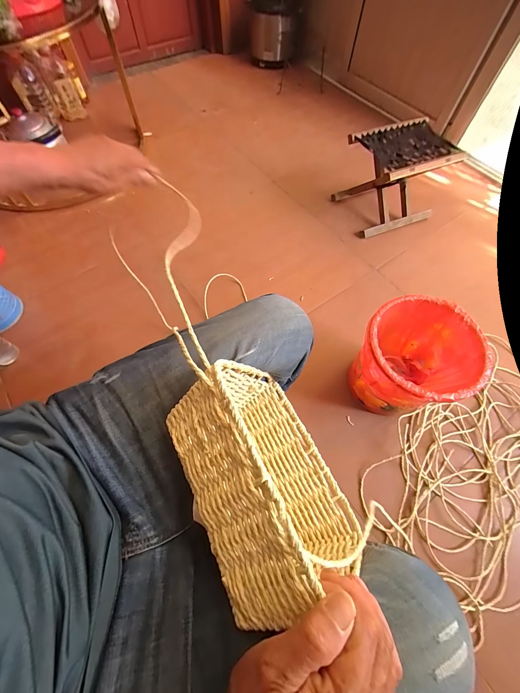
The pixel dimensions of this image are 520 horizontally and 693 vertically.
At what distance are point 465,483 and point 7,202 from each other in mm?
1729

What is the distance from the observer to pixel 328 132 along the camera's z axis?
1.419 meters

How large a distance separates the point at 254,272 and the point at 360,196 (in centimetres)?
56.0

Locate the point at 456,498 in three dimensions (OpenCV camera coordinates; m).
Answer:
(0.484, 0.375, 0.694)

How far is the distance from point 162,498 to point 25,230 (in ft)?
3.968

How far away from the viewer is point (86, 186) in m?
0.413

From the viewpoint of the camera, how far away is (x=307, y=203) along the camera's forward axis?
1151 millimetres

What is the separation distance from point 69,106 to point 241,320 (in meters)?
1.594

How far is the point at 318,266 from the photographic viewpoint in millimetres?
1019

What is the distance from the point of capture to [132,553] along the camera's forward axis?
273 mm

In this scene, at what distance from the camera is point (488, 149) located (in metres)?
1.237

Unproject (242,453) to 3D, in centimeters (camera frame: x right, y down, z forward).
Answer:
(-1.5, 9.5, 25.0)

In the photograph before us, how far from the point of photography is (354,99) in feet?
4.636

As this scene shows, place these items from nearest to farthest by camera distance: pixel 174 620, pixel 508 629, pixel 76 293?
pixel 174 620
pixel 508 629
pixel 76 293

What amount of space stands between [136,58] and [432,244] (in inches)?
73.13

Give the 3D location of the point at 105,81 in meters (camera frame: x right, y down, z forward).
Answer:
(-0.815, -1.395, 1.487)

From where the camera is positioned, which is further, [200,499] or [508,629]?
[508,629]

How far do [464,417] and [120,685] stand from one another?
870 mm

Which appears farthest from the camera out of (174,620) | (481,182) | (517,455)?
(481,182)

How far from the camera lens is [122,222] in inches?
44.02

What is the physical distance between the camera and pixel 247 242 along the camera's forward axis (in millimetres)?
1057

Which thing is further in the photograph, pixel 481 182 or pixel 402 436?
pixel 481 182

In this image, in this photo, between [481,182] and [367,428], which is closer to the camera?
[367,428]
